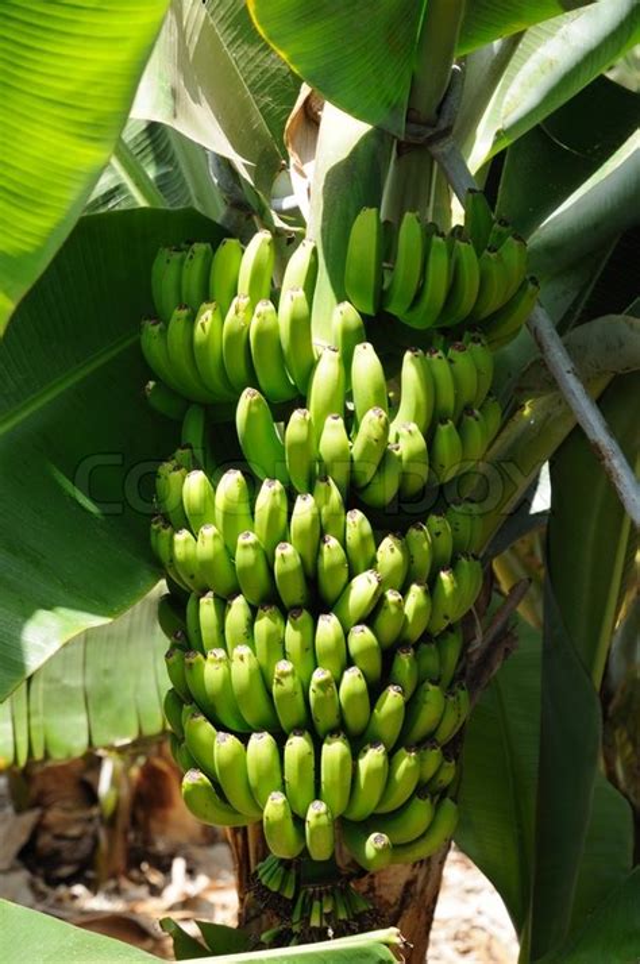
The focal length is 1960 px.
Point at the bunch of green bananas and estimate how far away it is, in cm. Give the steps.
Position in the image: (320, 546)
Edges: (315, 924), (363, 216)
Span in the image = √((363 − 315)² + (924 − 216)²) = 710 px
Physical span ≈ 88.2 cm
Depth = focal length × physical span ÷ span in the image = 1960 × 88.2 ÷ 710 = 243.5 cm
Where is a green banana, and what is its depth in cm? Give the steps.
Position in the image: (296, 336)
Edges: (290, 288), (303, 393)
Span in the image = √((303 − 290)² + (393 − 288)²) = 106 px
Physical span ≈ 13.3 cm
Depth = focal length × physical span ÷ span in the image = 1960 × 13.3 ÷ 106 = 245.9 cm
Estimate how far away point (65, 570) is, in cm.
251.2
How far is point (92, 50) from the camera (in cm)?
211.8
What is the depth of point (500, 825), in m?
3.06
